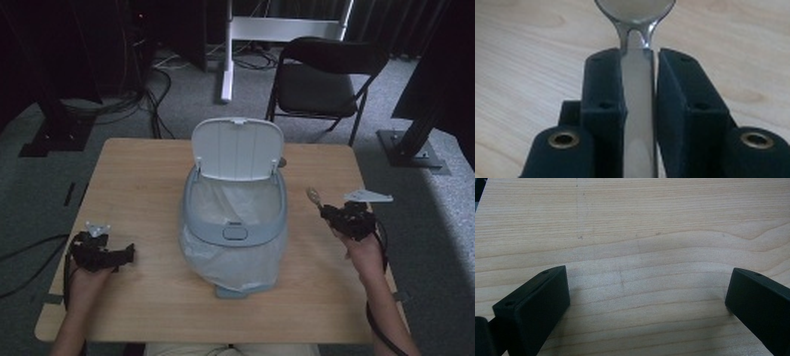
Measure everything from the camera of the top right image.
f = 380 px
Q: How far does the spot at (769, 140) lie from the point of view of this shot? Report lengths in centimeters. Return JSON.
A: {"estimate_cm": 7.3}
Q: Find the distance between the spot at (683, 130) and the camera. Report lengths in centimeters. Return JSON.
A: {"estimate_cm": 7.5}
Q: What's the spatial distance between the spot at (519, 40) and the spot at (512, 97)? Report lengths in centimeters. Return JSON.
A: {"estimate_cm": 4.5}
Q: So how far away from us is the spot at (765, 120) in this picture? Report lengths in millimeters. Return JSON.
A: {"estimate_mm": 214}
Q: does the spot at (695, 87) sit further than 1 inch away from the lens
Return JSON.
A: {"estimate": true}
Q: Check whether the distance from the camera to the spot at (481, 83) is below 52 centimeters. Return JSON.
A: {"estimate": true}
